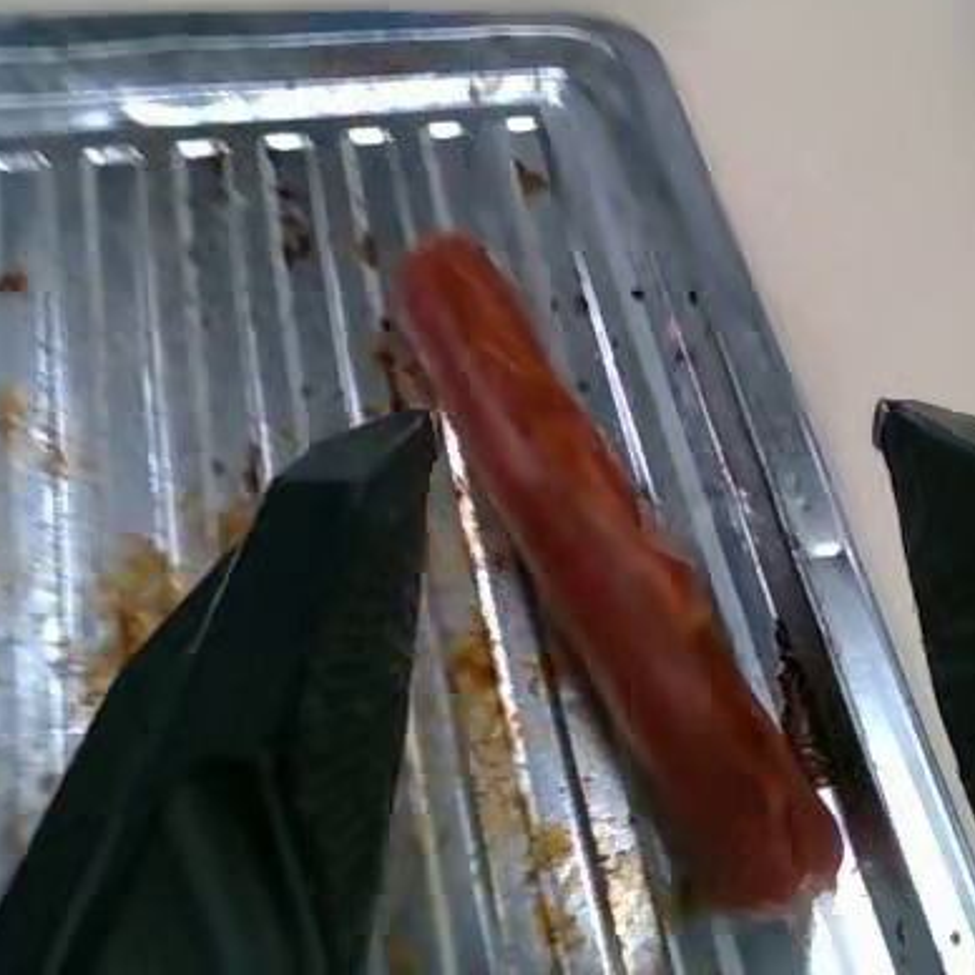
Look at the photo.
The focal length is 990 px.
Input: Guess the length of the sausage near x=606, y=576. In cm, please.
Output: 9.6
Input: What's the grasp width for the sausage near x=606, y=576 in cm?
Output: 1.7
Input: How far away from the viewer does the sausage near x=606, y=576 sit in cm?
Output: 12.0
